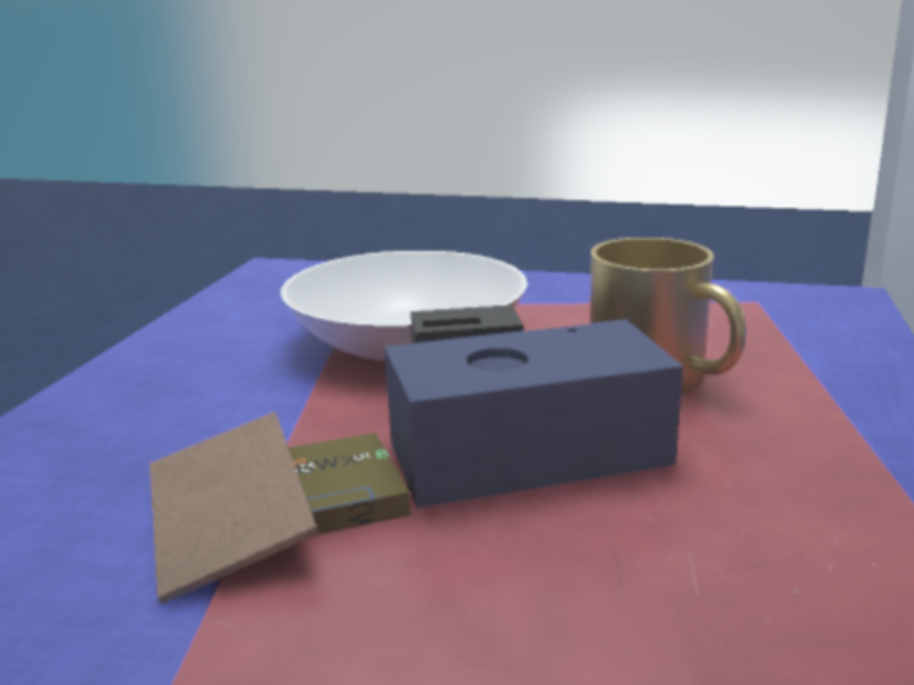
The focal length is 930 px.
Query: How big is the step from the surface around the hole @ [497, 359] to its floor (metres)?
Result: About 0.006 metres
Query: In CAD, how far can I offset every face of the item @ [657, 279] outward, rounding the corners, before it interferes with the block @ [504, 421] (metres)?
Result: About 0.020 metres
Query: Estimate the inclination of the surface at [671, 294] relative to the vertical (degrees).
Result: About 0°
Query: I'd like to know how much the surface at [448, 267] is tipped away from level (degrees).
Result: About 60°
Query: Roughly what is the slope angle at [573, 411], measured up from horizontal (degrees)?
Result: About 90°
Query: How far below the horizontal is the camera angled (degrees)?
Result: About 21°
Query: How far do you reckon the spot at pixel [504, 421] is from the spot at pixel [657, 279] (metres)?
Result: About 0.155 metres
